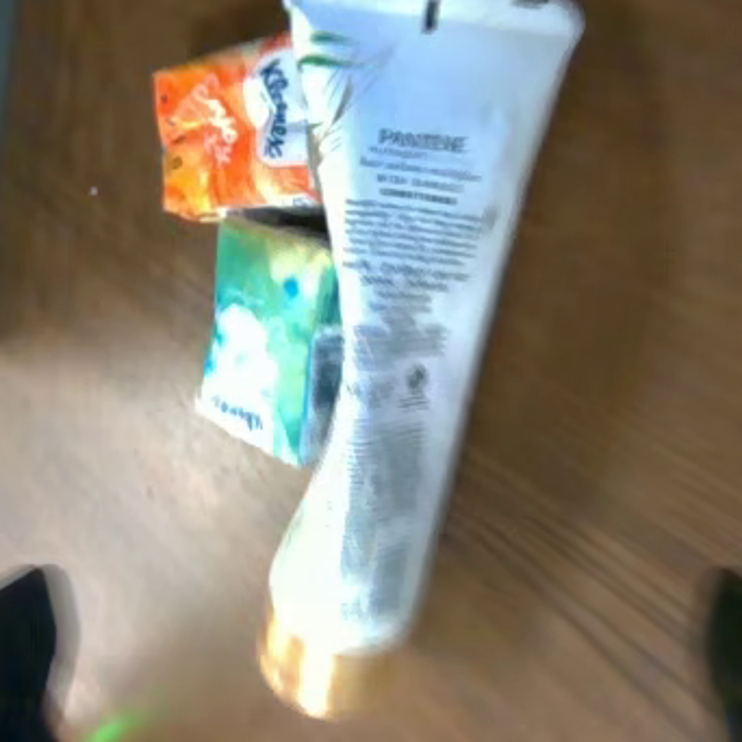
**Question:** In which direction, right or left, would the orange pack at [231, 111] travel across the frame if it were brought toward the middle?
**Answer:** Right.

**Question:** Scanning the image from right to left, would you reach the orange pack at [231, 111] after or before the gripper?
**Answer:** After.

